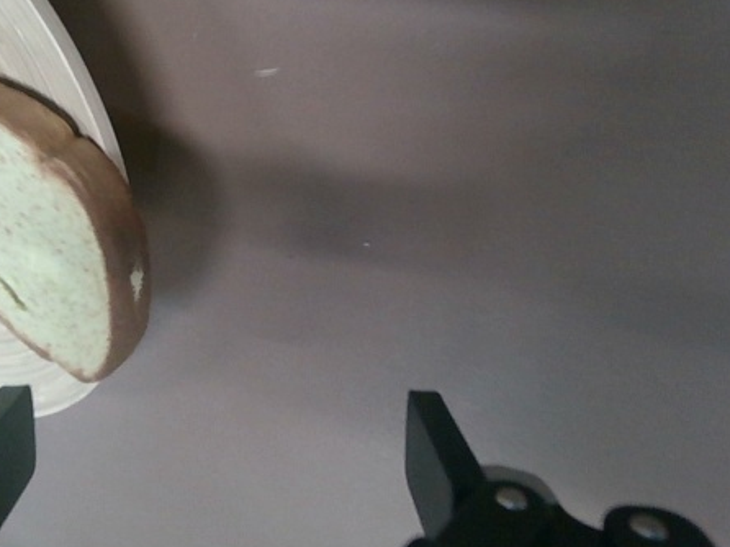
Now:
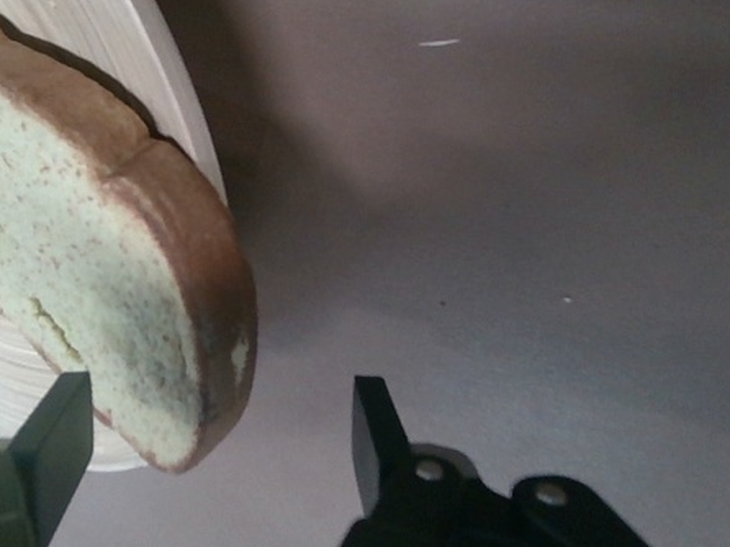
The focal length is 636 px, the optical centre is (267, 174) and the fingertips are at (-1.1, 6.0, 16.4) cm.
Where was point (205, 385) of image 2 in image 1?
[113, 300]
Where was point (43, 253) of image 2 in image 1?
out of view
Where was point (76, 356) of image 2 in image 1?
[22, 306]
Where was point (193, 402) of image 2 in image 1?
[106, 314]
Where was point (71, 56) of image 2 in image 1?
[18, 84]
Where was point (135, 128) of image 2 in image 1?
[63, 130]
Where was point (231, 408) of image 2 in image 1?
[134, 320]
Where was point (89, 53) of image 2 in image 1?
[31, 81]
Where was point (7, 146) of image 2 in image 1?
out of view
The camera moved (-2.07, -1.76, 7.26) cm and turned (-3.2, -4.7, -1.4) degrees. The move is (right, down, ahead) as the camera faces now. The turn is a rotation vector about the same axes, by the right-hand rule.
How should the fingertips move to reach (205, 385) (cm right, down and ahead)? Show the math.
Same point in image 1: (113, 300)
Lens distortion: small
Corrected for the turn = (113, 300) rotated by (3.2, 4.7, 1.4) degrees = (166, 259)
Shift in y = 259 - 385 = -126 px
Pixels from centre = 259 - 174 = 85 px
Depth = (focal length * move down - pixels from centre * move ahead) / shift = (636 * (-1.76) - 85 * 7.26) / (-126) = (-1119.36 - 617.1) / (-126) = -1736.46 / (-126) = 13.8 cm
Right of the camera = (x - centre x) * depth / focal length = (205 - 267) * 13.8 / 636 = -1.3 cm
Down from the camera = (y - centre y) * depth / focal length = (385 - 174) * 13.8 / 636 = 4.6 cm
Offset = (right, down, depth) - fingertips = (-1.3, 4.6, 13.8) - (-1.1, 6.0, 16.4) = (-0.2, -1.4, -2.6) cm
Between the fingers? maybe
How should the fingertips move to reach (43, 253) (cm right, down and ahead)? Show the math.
Same point in image 1: out of view, so can't triangulate
Depth: about 17.6 cm
Right of the camera = (x - centre x) * depth / focal length = (43 - 267) * 17.6 / 636 = -6.2 cm
Down from the camera = (y - centre y) * depth / focal length = (253 - 174) * 17.6 / 636 = 2.2 cm
Offset = (right, down, depth) - fingertips = (-6.2, 2.2, 17.6) - (-1.1, 6.0, 16.4) = (-5.1, -3.8, 1.2) cm
Between the fingers? no
